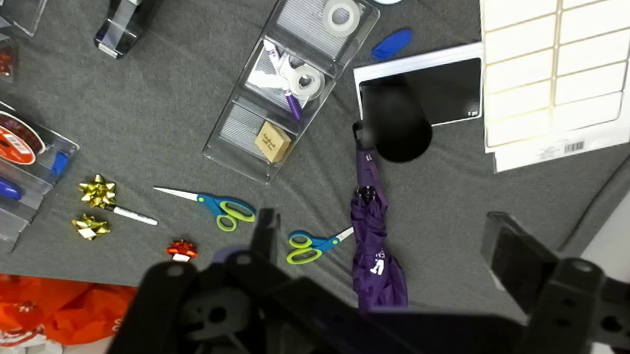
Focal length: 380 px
<question>Which is further into the scene, the purple umbrella at (369, 239) or the grey cloth-covered table at (162, 108)?</question>
<answer>The purple umbrella.</answer>
<question>In terms of depth, which comes first from the camera: point (605, 291) or the case at (228, 152)?</question>
<answer>Point (605, 291).</answer>
<question>how far away is the purple umbrella at (369, 239) from the grey cloth-covered table at (162, 108)</question>
<answer>453 mm.</answer>
<question>Looking at this photo, what's the depth of point (26, 94)?</question>
<answer>648 mm.</answer>
<question>Estimate the camera's range to point (24, 270).</question>
<answer>906 mm.</answer>
<question>Depth reading at point (360, 256)?</question>
<answer>805 mm.</answer>
<question>I'd like the distance from the camera to point (479, 209).</question>
<answer>777 mm.</answer>
<question>If you stretched a string from point (26, 94) straight to point (479, 209), how long would it be?</question>
<answer>855 mm.</answer>
